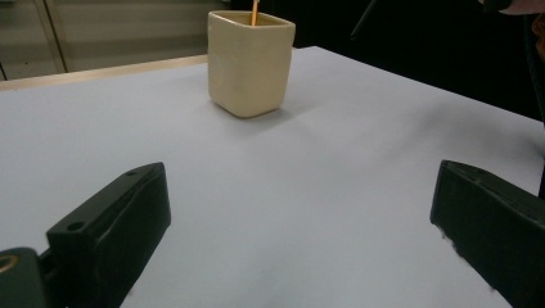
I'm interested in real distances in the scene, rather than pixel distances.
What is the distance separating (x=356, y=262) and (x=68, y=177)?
23.6 centimetres

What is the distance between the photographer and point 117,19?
52.19 inches

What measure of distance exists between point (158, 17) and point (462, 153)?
1.576 m

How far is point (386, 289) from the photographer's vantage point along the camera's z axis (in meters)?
0.181

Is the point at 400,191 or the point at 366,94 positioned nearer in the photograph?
the point at 400,191

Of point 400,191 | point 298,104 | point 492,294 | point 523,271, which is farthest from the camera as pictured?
point 298,104

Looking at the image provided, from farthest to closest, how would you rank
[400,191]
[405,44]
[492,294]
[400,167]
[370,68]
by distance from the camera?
1. [405,44]
2. [370,68]
3. [400,167]
4. [400,191]
5. [492,294]

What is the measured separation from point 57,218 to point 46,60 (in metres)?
1.356

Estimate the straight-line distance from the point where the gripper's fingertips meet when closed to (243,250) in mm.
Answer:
104

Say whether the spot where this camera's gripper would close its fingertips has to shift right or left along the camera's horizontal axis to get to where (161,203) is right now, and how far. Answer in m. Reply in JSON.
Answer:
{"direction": "left", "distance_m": 0.042}

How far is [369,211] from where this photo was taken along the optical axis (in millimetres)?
241

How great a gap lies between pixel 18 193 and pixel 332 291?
0.779ft

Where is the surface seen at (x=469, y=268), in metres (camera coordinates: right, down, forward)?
(0.146, 0.085, 0.203)

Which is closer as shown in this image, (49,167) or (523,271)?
(523,271)

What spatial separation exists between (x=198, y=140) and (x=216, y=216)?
10.9 centimetres

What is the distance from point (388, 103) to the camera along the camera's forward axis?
455mm

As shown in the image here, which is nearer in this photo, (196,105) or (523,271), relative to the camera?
(523,271)

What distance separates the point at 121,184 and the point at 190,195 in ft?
0.536

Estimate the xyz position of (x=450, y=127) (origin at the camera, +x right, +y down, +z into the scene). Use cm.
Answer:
(26.4, -3.9, 40.8)

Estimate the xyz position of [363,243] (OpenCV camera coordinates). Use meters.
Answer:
(0.070, 0.068, 0.211)

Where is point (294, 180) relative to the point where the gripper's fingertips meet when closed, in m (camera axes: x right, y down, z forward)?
(0.011, 0.018, 0.151)

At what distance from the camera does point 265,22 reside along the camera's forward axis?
35.3cm

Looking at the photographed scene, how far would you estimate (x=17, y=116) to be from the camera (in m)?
0.288

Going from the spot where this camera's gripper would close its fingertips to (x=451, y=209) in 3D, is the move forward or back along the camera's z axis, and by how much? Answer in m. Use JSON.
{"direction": "back", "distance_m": 0.032}

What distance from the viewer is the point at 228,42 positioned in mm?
299

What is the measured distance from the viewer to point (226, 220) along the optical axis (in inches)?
8.36

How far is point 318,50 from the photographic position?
67.9cm
